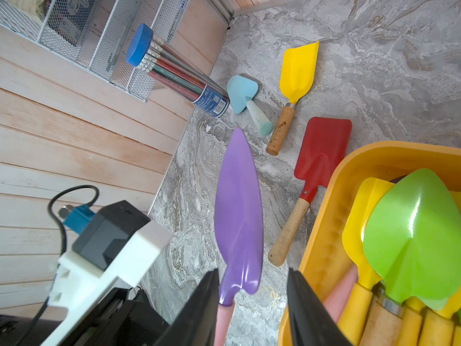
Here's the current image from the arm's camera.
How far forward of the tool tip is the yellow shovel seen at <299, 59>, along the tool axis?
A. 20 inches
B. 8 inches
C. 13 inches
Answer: C.
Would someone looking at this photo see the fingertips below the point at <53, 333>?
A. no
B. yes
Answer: A.
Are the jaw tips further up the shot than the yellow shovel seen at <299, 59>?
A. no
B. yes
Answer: A.
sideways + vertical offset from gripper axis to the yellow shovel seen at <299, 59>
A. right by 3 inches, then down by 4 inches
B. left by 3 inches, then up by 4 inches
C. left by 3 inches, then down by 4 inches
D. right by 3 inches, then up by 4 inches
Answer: D.
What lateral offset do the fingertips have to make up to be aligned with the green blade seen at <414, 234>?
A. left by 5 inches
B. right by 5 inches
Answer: B.
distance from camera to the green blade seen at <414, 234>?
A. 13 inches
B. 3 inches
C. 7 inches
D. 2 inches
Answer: C.
